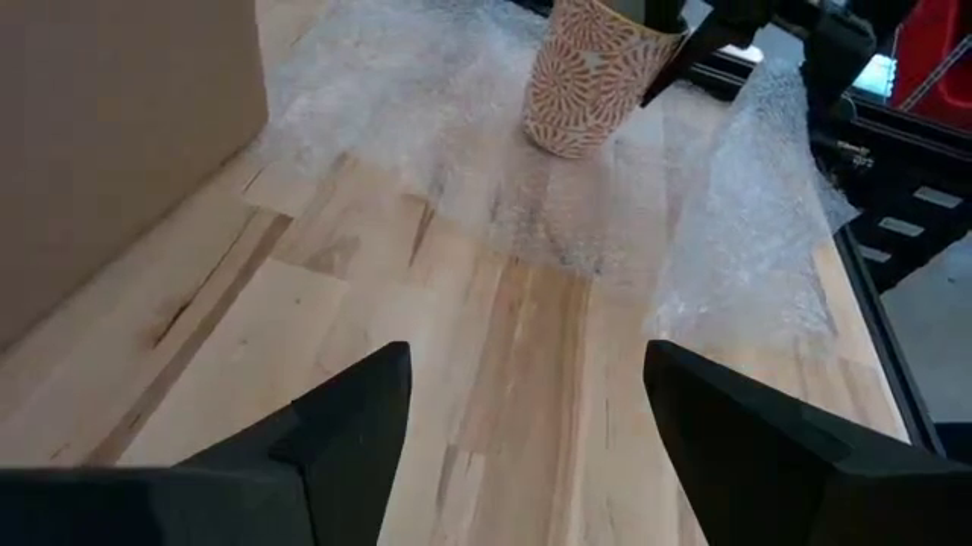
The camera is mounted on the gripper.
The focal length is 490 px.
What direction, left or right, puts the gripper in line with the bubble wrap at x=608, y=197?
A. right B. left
A. right
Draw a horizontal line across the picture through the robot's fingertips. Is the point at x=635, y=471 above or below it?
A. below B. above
A. below
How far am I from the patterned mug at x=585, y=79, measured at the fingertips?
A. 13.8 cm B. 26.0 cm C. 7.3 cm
B. 26.0 cm
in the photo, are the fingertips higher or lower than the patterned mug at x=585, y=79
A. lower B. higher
A. lower
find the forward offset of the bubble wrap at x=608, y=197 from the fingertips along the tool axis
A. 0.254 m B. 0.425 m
A. 0.254 m
